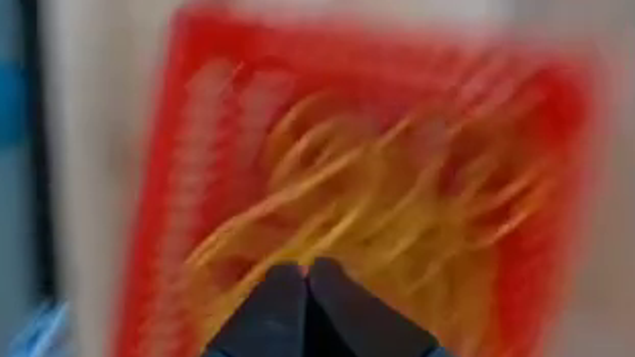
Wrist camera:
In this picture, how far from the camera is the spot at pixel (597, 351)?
about 198 mm

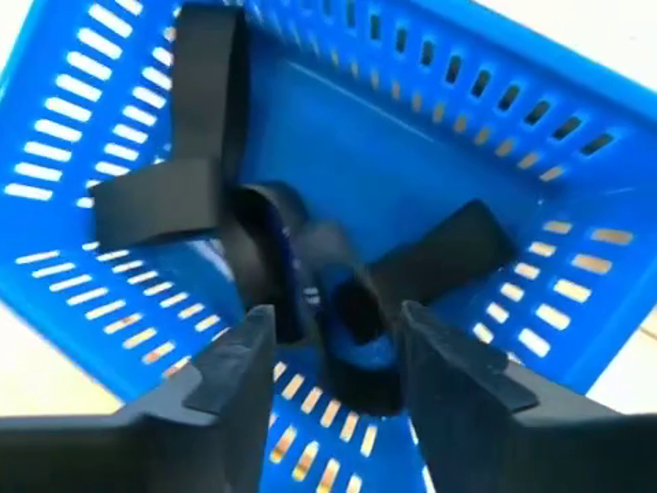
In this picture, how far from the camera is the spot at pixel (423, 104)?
about 127 mm

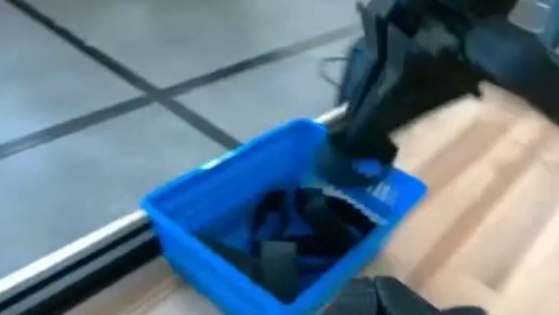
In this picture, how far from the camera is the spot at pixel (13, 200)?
about 1621 mm

